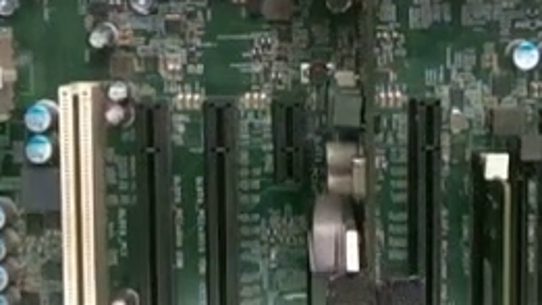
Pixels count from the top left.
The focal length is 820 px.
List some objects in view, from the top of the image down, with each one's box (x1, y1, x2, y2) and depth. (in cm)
blue capacitor: [509, 39, 540, 73]; 24.2 cm
blue capacitor: [23, 100, 58, 135]; 24.2 cm
black memory slot: [272, 102, 307, 185]; 24.5 cm
blue capacitor: [25, 135, 54, 166]; 24.2 cm

